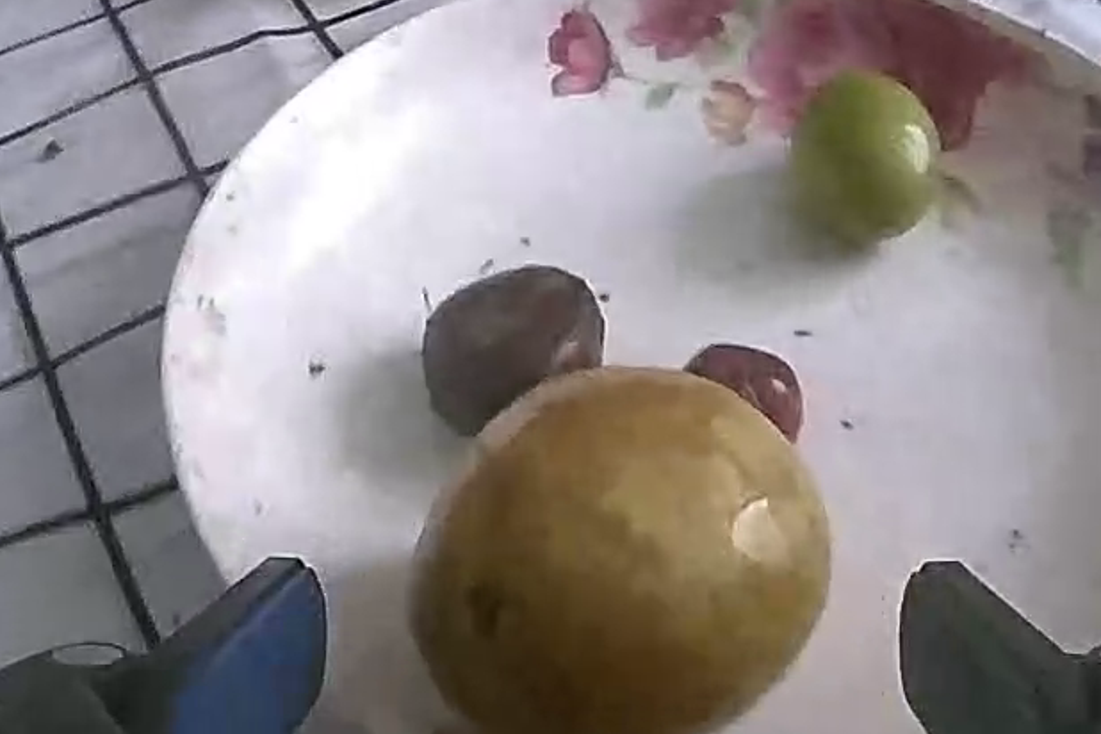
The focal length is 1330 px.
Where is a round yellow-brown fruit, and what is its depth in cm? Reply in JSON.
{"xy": [620, 563], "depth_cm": 15.2}
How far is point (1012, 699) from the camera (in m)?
0.105
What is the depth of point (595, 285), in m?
0.257
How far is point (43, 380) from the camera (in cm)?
24.5
